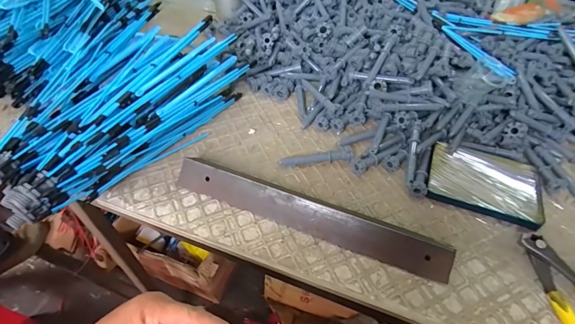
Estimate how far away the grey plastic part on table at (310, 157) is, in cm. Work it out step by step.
Endpoints: (278, 161), (352, 154)
True size ≈ 9.6 cm
Apparent size = √((352 - 278)² + (161 - 154)²) = 74 px
Focal length ≈ 340 px
Depth = focal length × true size / apparent size = 340 × 9.6 / 74 = 44.1 cm
